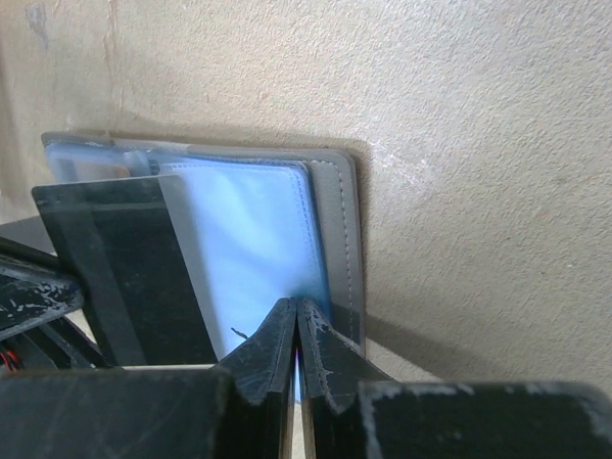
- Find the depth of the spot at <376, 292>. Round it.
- 14 centimetres.
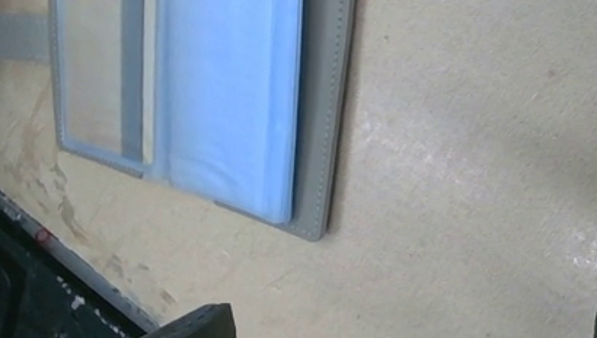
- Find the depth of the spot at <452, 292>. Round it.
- 23 centimetres.
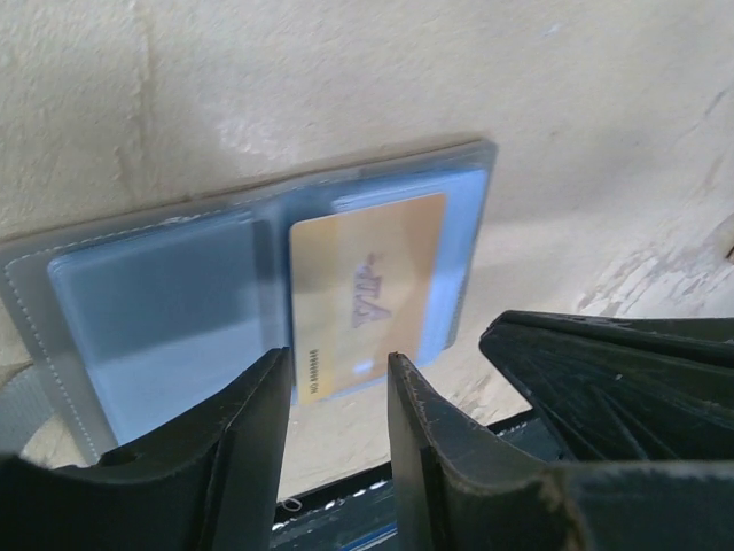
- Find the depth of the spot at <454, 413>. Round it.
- 10 centimetres.
